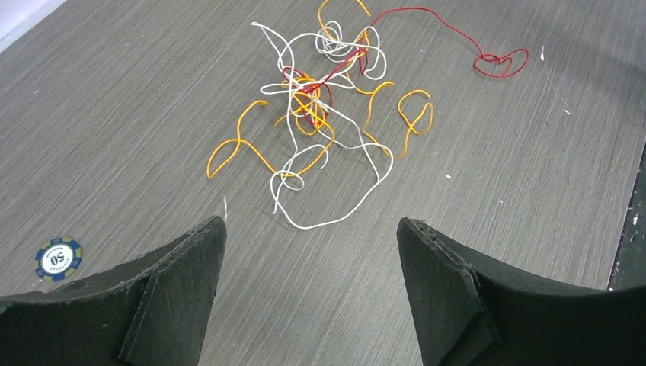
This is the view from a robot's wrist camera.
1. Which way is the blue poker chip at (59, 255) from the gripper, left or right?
Left.
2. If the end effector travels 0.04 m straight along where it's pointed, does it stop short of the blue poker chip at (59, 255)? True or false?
True.
